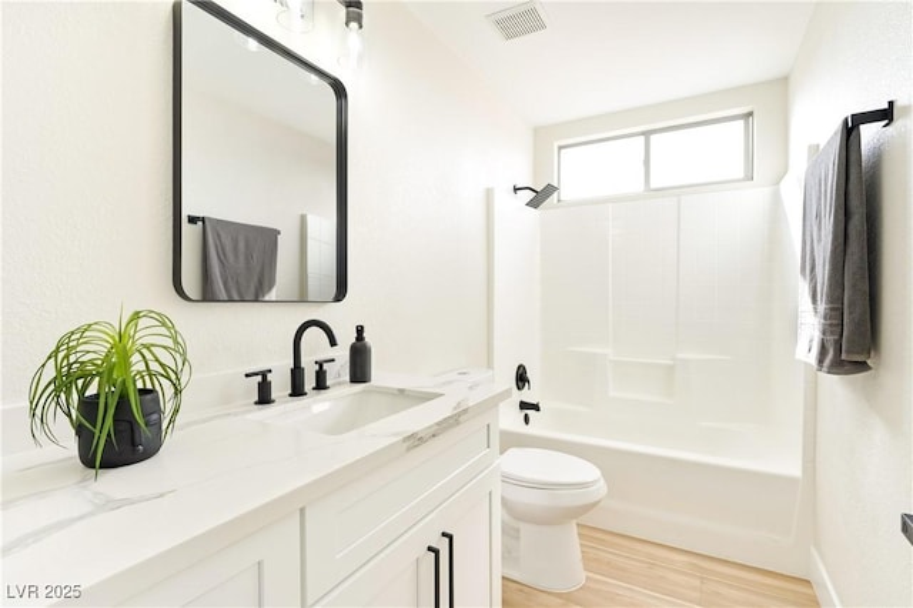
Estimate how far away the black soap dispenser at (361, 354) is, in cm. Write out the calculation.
Edges: (360, 324), (360, 383)
Physical size ≈ 20.0 cm
Size in pixels = 383 - 324 = 59 px
Focal length ≈ 460 px
Distance = focal length * physical size / size in pixels = 460 * 20.0 / 59 = 155.9 cm
